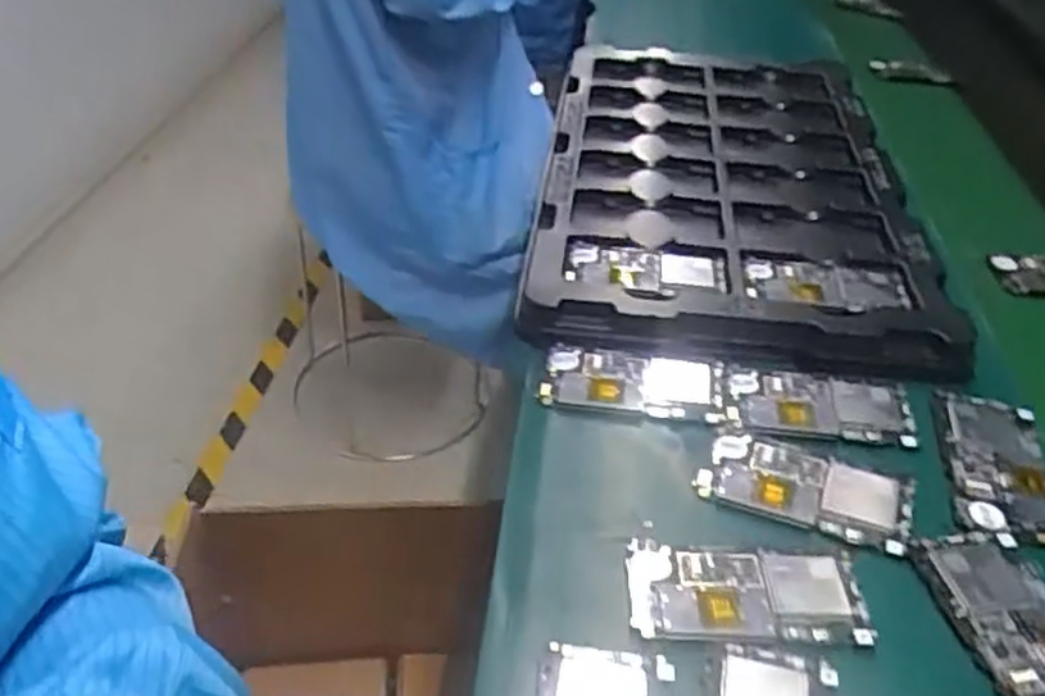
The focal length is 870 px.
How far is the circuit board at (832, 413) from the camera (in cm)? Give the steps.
Edge pixels: (724, 396), (913, 416)
True size ~ 13.0 cm
Size in the image = sqrt((913 - 724)**2 + (416 - 396)**2) = 190 px
Depth = focal length * true size / size in the image = 870 * 13.0 / 190 = 59.5 cm
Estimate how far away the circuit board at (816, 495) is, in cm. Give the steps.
Edge pixels: (698, 470), (911, 534)
True size ~ 13.6 cm
Size in the image = sqrt((911 - 698)**2 + (534 - 470)**2) = 222 px
Depth = focal length * true size / size in the image = 870 * 13.6 / 222 = 53.3 cm
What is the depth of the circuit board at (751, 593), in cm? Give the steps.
Edge pixels: (626, 586), (862, 595)
True size ~ 12.7 cm
Size in the image = sqrt((862 - 626)**2 + (595 - 586)**2) = 236 px
Depth = focal length * true size / size in the image = 870 * 12.7 / 236 = 46.8 cm
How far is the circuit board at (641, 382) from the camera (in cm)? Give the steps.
Edge pixels: (543, 374), (722, 394)
True size ~ 12.5 cm
Size in the image = sqrt((722 - 543)**2 + (394 - 374)**2) = 180 px
Depth = focal length * true size / size in the image = 870 * 12.5 / 180 = 60.4 cm
